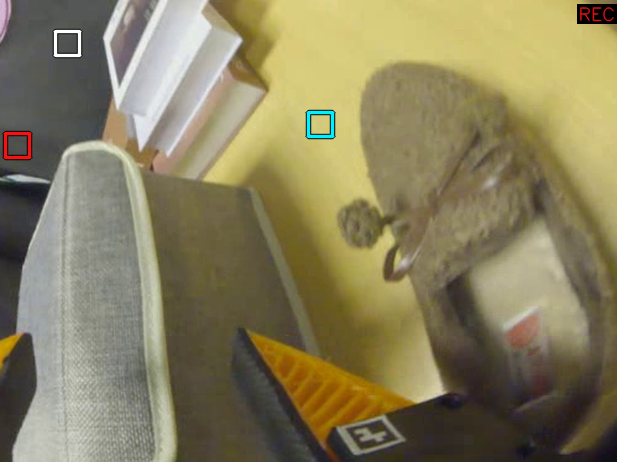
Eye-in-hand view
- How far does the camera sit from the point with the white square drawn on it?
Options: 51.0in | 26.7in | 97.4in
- 26.7in
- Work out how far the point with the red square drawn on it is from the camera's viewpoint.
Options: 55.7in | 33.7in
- 33.7in
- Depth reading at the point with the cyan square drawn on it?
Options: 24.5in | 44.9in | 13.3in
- 13.3in
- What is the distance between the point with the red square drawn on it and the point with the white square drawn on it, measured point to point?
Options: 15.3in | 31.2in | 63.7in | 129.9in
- 15.3in
